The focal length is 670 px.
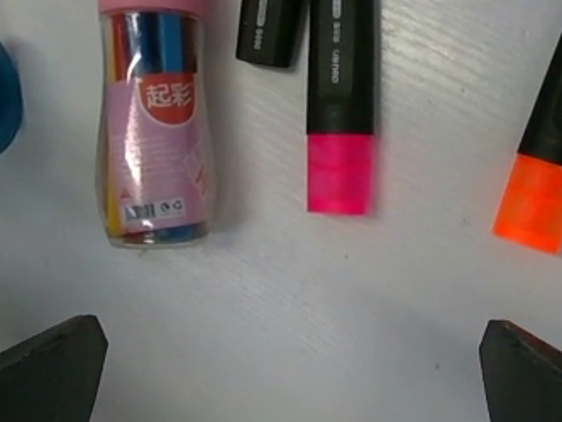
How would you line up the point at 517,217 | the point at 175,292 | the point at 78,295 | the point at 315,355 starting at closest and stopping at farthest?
the point at 517,217
the point at 315,355
the point at 175,292
the point at 78,295

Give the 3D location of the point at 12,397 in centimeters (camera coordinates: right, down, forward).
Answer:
(-4.4, 3.0, 10.8)

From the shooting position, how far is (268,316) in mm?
299

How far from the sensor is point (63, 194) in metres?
0.333

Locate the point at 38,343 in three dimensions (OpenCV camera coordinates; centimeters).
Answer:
(-4.5, 2.5, 12.5)

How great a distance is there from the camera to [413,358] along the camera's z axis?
27.6 cm

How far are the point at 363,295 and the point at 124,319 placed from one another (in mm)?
122

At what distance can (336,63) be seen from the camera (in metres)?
0.261

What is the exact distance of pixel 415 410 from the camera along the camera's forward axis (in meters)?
0.279

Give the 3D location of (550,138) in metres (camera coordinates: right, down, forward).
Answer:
(0.097, -0.026, 0.235)

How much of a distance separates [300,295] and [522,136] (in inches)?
4.50

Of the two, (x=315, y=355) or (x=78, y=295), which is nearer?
(x=315, y=355)

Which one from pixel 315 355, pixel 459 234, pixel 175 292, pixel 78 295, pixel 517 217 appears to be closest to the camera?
pixel 517 217

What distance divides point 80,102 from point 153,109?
75mm

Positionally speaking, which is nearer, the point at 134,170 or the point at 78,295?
the point at 134,170

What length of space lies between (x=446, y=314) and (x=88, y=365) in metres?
0.166

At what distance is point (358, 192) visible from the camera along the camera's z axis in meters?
0.267

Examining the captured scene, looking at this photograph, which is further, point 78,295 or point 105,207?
point 78,295

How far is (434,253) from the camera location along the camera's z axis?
0.269 m

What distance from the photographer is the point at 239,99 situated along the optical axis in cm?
29.3

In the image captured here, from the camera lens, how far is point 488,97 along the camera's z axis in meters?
0.255

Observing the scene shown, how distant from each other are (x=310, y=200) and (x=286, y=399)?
9.4 cm

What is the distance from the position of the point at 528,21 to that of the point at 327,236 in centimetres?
11.6
